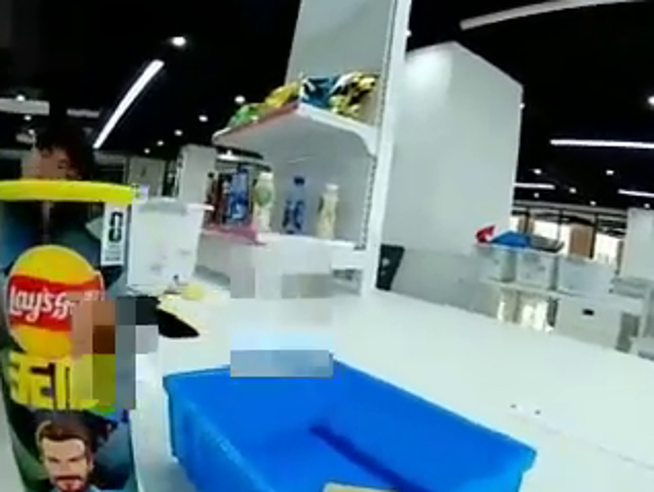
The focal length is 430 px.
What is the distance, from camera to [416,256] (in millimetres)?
2250

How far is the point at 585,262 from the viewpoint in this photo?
217.3 cm

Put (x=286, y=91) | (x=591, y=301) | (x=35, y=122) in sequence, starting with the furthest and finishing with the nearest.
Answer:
(x=35, y=122), (x=591, y=301), (x=286, y=91)

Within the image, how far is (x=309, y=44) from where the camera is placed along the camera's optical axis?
172.1 cm

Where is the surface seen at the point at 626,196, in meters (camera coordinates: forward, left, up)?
(5.437, -4.482, 0.904)

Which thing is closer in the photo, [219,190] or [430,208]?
[219,190]

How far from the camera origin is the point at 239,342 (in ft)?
2.270

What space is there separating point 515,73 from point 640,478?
4280 millimetres

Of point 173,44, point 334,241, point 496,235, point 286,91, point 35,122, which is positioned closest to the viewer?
point 334,241

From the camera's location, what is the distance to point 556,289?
230.9 centimetres

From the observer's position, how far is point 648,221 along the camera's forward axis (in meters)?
5.957

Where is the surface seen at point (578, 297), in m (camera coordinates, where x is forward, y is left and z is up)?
(2.106, -1.393, -0.254)

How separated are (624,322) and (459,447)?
2.212 metres

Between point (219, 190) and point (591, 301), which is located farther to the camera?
point (591, 301)

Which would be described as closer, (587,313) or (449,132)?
(587,313)

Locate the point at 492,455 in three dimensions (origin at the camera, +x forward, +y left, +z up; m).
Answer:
(0.247, -0.108, -0.137)

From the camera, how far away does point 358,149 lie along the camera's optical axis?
1338mm

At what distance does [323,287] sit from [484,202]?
2.192 meters

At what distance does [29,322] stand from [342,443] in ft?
0.972

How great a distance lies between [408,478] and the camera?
29.9cm

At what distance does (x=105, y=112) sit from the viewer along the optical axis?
17.612ft

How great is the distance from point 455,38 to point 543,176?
9.839ft

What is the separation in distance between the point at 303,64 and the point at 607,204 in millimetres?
5560
